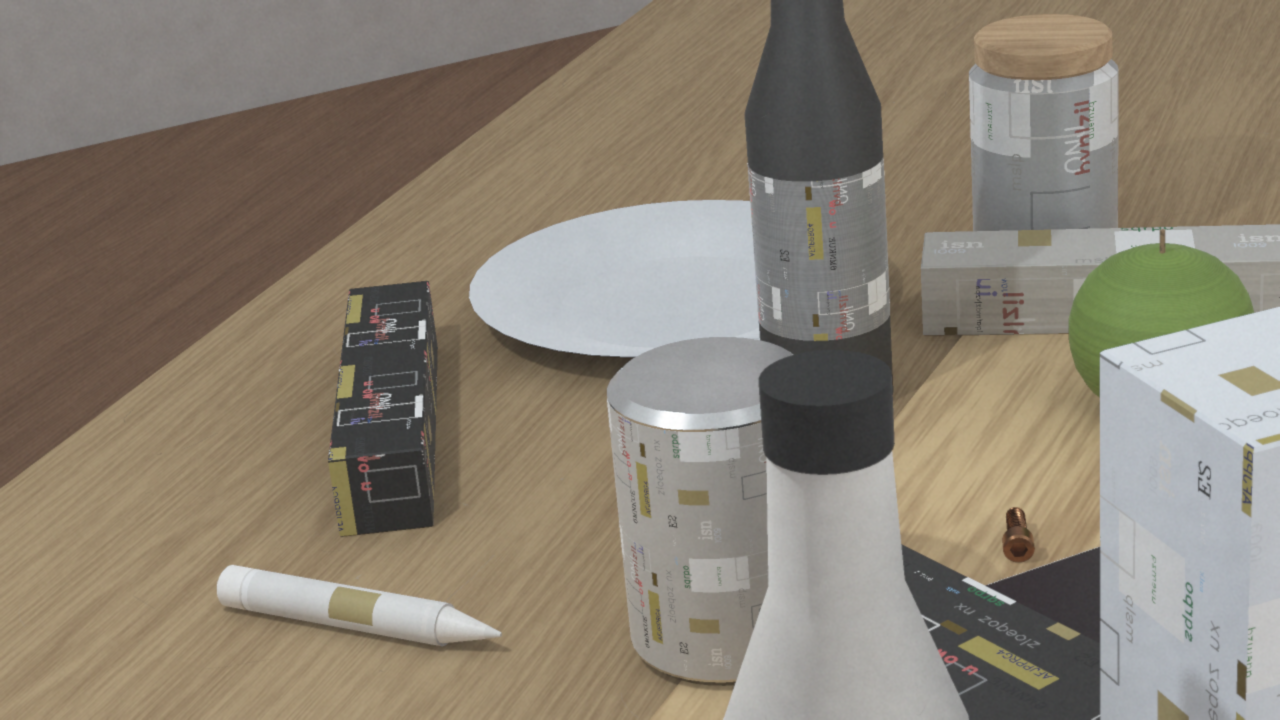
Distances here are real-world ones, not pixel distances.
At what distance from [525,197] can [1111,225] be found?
361 mm

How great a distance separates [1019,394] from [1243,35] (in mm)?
578

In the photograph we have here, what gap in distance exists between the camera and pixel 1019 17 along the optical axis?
1.140 m

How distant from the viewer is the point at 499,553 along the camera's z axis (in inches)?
36.42

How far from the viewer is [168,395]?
3.615 ft

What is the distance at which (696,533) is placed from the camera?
2.584 feet

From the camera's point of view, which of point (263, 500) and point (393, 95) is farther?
point (393, 95)

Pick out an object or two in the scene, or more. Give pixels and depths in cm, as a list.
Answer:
- bolt (1017, 537): 87.5 cm
- jar (1044, 125): 109.5 cm

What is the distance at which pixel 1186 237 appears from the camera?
3.536ft

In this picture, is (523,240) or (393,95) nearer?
(523,240)

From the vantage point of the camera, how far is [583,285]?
1.177 m

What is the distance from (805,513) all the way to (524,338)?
1.919 feet

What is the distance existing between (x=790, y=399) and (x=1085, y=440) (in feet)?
1.652

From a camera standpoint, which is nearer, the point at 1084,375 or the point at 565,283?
the point at 1084,375

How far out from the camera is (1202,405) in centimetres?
48.5

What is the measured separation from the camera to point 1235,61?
1446 millimetres

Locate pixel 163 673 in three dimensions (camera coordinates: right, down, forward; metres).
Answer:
(-0.183, 0.120, 0.860)

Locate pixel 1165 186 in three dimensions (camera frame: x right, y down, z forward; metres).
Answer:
(0.293, -0.097, 1.249)
